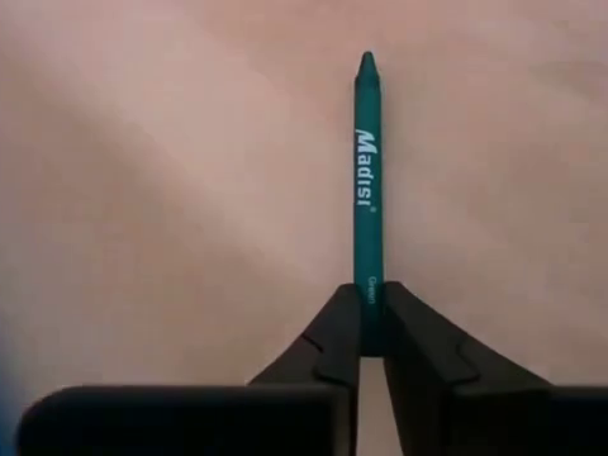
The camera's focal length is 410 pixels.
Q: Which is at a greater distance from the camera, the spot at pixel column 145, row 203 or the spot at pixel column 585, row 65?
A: The spot at pixel column 145, row 203
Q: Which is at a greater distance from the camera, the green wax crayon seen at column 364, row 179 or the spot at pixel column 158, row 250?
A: The spot at pixel column 158, row 250
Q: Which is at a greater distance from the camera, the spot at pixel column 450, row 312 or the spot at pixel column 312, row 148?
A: The spot at pixel column 312, row 148
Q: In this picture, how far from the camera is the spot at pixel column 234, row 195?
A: 13.0cm
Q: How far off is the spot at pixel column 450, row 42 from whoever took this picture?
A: 12.0cm
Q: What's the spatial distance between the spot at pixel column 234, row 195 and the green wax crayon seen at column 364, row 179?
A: 4.2cm
